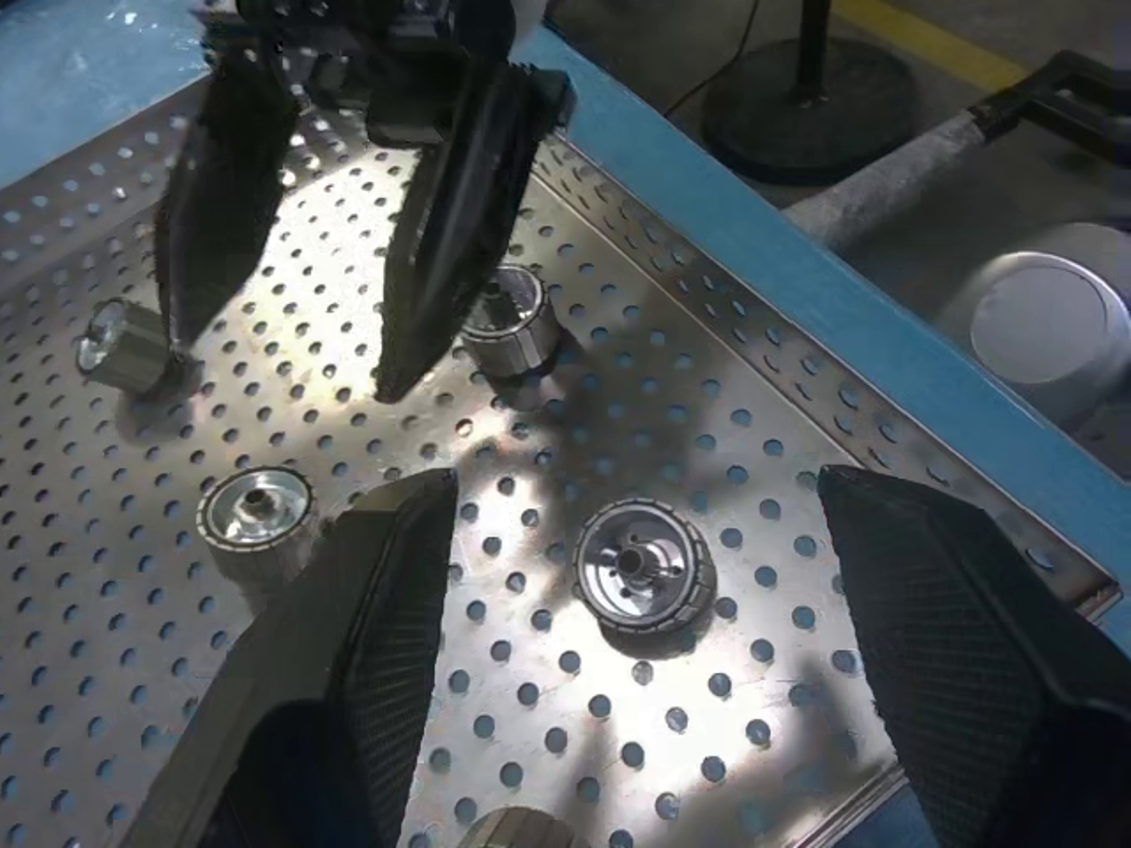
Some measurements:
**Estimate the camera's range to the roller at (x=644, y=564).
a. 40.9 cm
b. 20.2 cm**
b

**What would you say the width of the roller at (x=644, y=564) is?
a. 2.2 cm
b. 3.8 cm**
b

